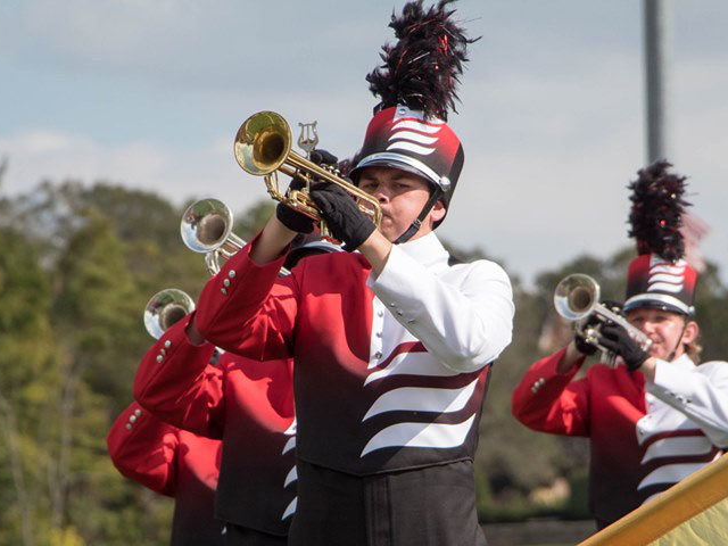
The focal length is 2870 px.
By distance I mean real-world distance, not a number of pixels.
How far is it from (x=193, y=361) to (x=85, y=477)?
231 feet

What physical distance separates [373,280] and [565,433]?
6386 millimetres

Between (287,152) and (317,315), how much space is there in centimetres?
93

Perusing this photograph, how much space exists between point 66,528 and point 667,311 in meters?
66.8

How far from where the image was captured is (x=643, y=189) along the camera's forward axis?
47.5 feet

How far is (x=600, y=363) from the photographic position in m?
14.4

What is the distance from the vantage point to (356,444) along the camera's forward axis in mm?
8110

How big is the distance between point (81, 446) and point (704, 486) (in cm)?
7176

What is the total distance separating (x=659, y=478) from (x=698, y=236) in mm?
3177

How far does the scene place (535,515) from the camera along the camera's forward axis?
79.1m

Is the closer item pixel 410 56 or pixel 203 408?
pixel 410 56

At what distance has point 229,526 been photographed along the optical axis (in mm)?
11211

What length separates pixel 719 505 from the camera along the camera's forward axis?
828 cm

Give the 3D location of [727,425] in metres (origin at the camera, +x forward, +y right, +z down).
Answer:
(13.08, 1.66, 0.70)

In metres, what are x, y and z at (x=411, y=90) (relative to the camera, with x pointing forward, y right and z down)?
(9.05, 0.15, -0.58)

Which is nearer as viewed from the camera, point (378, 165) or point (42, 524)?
point (378, 165)

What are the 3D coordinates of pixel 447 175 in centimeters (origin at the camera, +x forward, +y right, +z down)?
(881, 26, -30)

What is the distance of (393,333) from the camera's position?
8421 mm

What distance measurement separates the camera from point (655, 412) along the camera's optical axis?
544 inches

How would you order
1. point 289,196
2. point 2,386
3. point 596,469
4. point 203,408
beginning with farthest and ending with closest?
point 2,386 > point 596,469 > point 203,408 > point 289,196

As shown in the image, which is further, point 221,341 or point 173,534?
point 173,534

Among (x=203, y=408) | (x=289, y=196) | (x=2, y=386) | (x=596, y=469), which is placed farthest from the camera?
(x=2, y=386)

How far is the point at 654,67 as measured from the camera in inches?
704
